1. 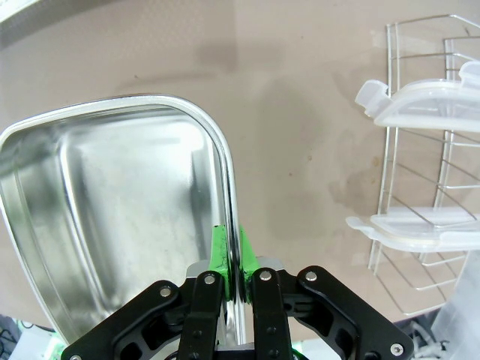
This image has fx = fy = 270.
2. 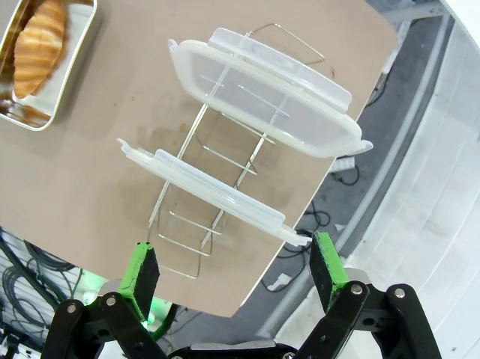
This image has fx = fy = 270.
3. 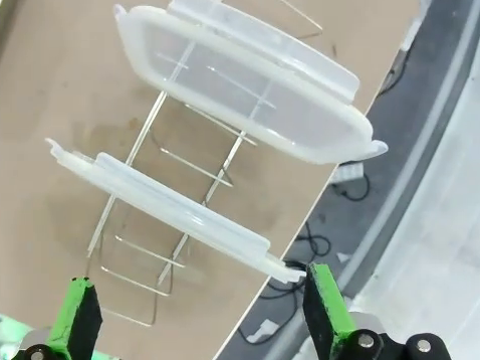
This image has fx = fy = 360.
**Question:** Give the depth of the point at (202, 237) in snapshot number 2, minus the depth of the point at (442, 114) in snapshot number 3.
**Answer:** -106.9 cm

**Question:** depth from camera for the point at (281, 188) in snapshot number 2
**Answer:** 40.1 cm

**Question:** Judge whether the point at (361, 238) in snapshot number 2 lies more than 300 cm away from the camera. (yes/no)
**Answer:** no

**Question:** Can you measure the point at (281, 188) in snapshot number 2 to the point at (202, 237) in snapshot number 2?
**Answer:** 14.0 cm

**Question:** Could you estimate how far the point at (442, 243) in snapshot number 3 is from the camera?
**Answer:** 131.8 cm

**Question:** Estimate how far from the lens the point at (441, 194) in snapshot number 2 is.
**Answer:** 113.7 cm

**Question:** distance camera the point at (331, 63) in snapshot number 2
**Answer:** 36.1 cm

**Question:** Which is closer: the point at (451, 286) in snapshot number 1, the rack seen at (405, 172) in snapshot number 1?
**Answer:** the rack seen at (405, 172) in snapshot number 1

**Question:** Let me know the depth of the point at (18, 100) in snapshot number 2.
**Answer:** 29.2 cm

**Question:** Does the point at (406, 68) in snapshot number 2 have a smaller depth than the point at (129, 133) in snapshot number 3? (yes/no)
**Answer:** no

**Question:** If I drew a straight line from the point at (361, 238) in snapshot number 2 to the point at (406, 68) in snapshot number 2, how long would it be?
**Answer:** 109.5 cm

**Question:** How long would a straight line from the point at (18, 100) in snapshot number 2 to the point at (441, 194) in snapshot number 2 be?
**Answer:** 160.3 cm

